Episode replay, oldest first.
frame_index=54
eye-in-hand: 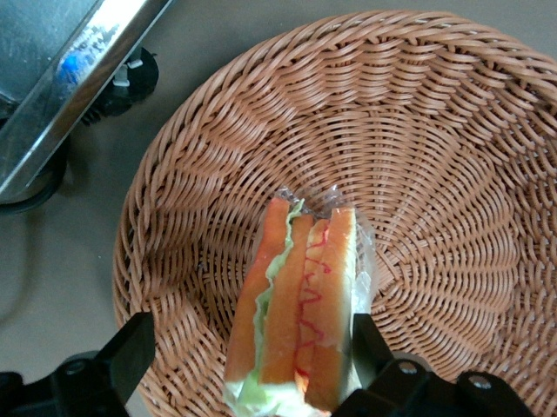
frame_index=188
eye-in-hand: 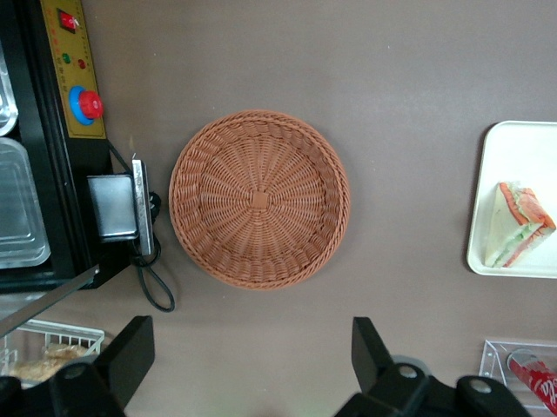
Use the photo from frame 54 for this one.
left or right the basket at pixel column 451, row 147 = Right
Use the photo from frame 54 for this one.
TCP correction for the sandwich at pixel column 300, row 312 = Right by 1.9 cm / up by 1.9 cm
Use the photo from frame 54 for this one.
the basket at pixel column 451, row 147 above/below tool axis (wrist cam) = Up by 8.5 cm
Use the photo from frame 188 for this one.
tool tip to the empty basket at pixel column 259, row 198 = 41.8 cm
